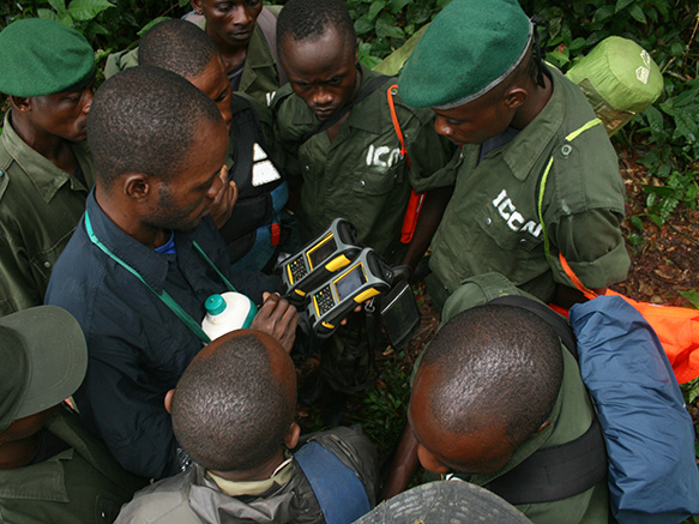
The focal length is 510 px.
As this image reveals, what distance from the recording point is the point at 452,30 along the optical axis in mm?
1988

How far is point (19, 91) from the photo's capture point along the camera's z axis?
230cm

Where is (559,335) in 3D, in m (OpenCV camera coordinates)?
(0.74, 0.26, 1.81)

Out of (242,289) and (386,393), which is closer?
(242,289)

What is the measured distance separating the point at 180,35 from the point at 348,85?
863mm

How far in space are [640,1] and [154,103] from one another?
4.48m

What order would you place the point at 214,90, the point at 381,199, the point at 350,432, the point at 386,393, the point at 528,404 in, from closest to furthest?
1. the point at 528,404
2. the point at 350,432
3. the point at 214,90
4. the point at 381,199
5. the point at 386,393

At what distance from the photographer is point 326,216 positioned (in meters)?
3.13

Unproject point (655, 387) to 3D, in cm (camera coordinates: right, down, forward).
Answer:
(97, 40, 163)

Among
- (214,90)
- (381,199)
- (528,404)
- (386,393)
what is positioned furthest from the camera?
(386,393)

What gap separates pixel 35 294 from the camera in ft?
8.69

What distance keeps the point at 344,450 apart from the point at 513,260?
131 centimetres

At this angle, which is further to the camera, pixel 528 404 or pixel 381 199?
pixel 381 199

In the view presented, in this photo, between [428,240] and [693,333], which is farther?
[428,240]

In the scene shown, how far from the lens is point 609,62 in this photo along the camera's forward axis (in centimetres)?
285

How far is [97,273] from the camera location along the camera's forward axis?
71.1 inches

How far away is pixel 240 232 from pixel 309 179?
0.55 metres

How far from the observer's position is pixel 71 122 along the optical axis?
8.07 ft

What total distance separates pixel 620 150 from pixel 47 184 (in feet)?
15.2

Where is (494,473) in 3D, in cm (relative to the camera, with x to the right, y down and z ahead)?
(46, 67, 162)

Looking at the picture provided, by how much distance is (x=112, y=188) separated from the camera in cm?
179

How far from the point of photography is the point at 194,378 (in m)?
1.58

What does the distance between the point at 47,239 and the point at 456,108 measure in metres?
2.15
